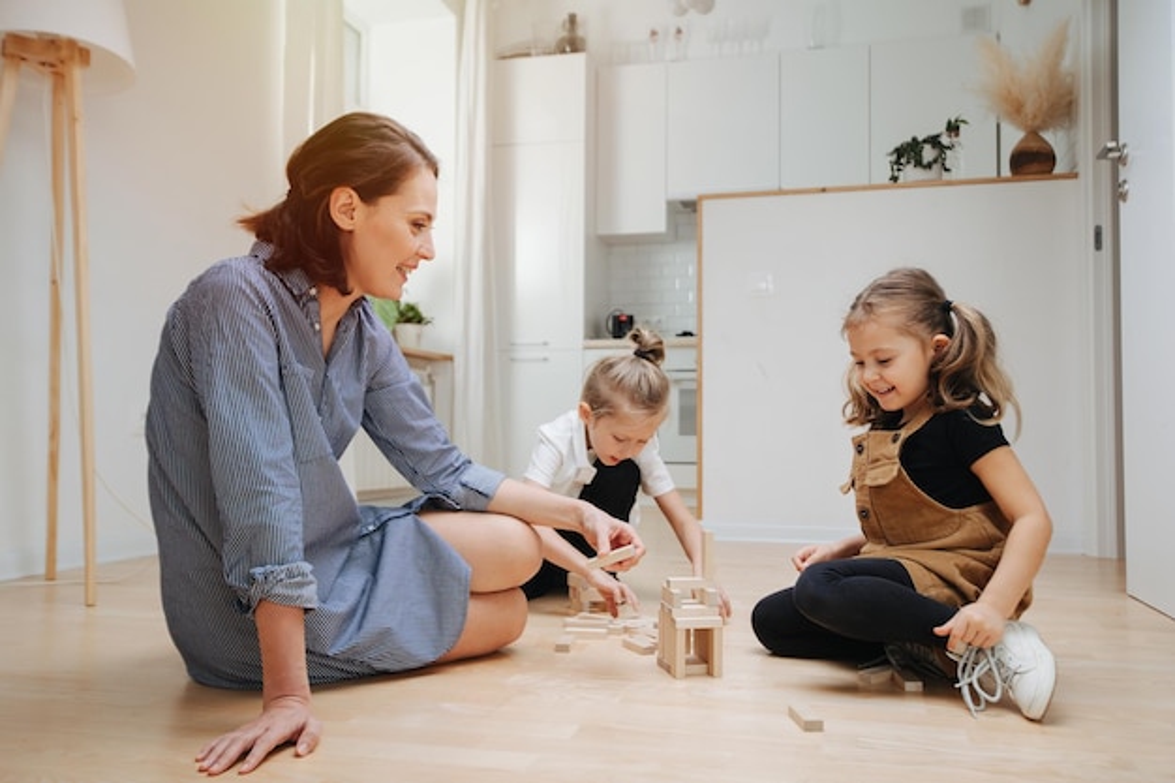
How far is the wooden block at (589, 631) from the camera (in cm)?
191.6
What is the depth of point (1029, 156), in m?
3.533
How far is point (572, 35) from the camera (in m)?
5.760
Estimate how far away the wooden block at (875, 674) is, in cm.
152.1
